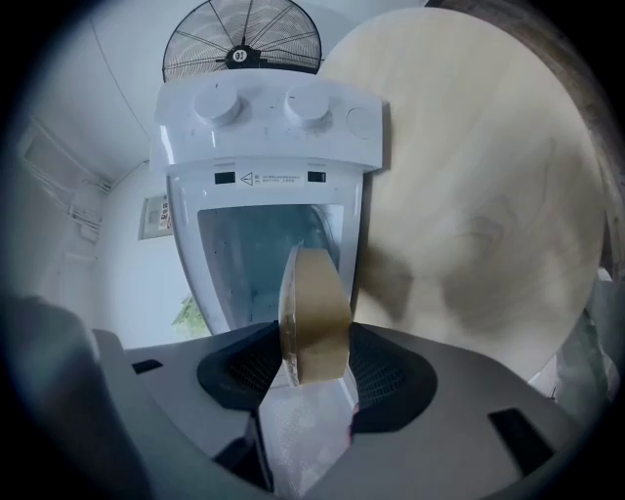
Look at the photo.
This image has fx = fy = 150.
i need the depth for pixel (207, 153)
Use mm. around 96 millimeters
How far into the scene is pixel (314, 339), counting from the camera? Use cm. around 8.7 centimeters
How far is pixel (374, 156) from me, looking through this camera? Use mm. around 146 millimeters
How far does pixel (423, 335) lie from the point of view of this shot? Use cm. around 13.6 centimeters
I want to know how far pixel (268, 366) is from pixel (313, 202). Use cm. around 16.9 centimeters
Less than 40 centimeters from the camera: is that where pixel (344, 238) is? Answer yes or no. yes
